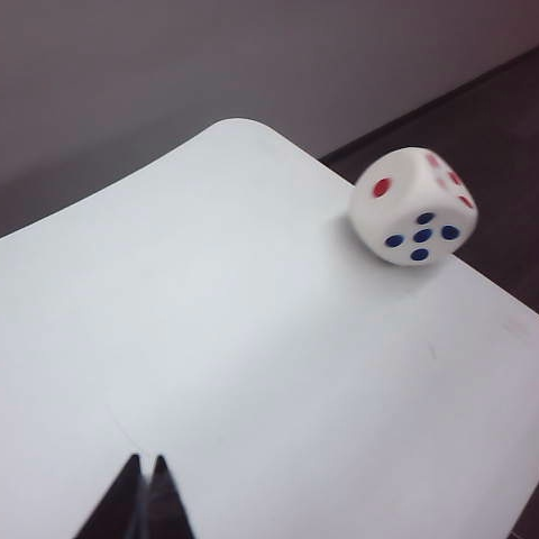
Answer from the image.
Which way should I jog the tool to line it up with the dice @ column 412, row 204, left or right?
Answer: Right.
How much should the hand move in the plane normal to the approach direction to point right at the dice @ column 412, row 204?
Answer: Right by 18.9 cm; down by 8.1 cm.
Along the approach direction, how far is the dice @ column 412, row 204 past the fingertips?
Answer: 34.1 cm.
